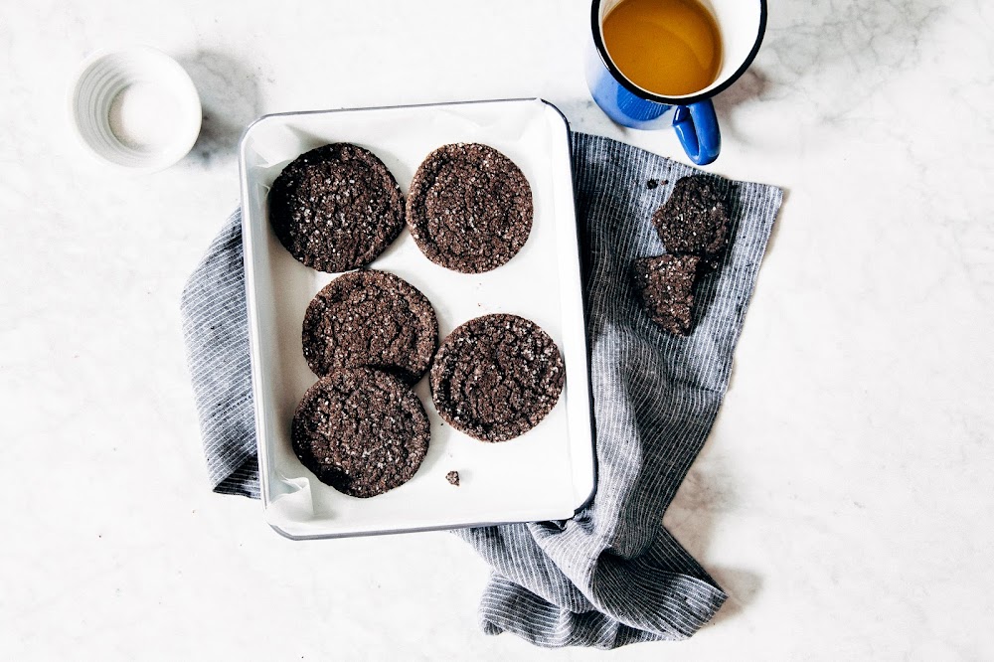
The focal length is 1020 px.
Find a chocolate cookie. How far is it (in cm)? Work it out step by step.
Pixel: (361, 431)
Endpoints: (293, 414), (426, 449)
Apparent size = √((426 − 293)² + (449 − 414)²) = 138 px
Actual size ≈ 8.8 cm
Depth = focal length × actual size ÷ apparent size = 1020 × 8.8 ÷ 138 = 65.0 cm
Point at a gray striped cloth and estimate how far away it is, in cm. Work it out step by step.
Pixel: (629, 392)
Endpoints: (197, 402), (714, 416)
Apparent size = √((714 − 197)² + (416 − 402)²) = 517 px
Actual size ≈ 34.1 cm
Depth = focal length × actual size ÷ apparent size = 1020 × 34.1 ÷ 517 = 67.3 cm
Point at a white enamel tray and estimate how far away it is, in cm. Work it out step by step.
Pixel: (453, 296)
Endpoints: (409, 108), (438, 526)
Apparent size = √((438 − 409)² + (526 − 108)²) = 419 px
Actual size ≈ 27.4 cm
Depth = focal length × actual size ÷ apparent size = 1020 × 27.4 ÷ 419 = 66.7 cm
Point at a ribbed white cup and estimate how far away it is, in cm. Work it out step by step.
Pixel: (117, 80)
Endpoints: (77, 76), (196, 139)
Apparent size = √((196 − 77)² + (139 − 76)²) = 135 px
Actual size ≈ 8.7 cm
Depth = focal length × actual size ÷ apparent size = 1020 × 8.7 ÷ 135 = 65.7 cm
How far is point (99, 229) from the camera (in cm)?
68.6
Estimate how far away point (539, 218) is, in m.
0.677
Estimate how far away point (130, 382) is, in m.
0.685
